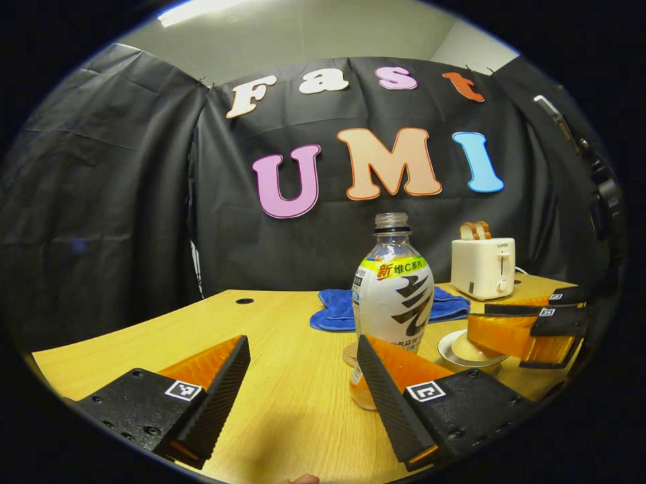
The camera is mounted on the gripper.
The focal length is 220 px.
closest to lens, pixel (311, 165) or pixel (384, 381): Pixel (384, 381)
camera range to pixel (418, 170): 69 cm
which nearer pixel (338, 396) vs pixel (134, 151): Pixel (338, 396)
